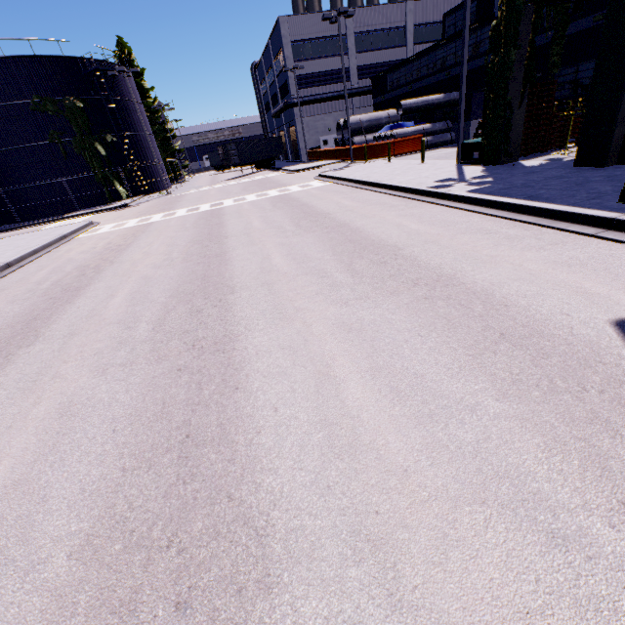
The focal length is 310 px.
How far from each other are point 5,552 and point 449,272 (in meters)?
6.26

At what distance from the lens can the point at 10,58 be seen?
83.3 feet

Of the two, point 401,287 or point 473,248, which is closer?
point 401,287

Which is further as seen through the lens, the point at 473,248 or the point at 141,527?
the point at 473,248

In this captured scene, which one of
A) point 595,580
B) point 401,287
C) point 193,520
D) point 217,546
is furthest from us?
point 401,287

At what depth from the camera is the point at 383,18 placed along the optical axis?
1506 inches

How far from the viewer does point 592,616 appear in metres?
1.64

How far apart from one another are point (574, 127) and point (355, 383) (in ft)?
60.5

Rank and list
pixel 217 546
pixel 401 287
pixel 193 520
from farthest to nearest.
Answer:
1. pixel 401 287
2. pixel 193 520
3. pixel 217 546

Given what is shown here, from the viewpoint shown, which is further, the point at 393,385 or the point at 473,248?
the point at 473,248

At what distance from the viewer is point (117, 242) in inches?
525

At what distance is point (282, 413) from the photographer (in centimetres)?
325

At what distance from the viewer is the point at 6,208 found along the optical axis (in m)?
30.2

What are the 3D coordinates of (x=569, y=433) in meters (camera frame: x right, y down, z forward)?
(2.10, 0.98, 2.54)

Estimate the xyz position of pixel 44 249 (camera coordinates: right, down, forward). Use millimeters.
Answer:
(-12391, -2912, 14445)

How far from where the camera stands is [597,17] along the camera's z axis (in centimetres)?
1594

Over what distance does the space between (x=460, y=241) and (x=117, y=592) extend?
288 inches

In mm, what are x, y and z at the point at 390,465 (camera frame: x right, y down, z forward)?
(635, 1250, 2557)

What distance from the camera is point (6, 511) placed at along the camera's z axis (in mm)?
2773

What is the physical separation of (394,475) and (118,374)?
3905 mm

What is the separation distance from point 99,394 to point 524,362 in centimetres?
512

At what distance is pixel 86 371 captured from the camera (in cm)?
461

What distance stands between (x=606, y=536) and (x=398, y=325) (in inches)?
108
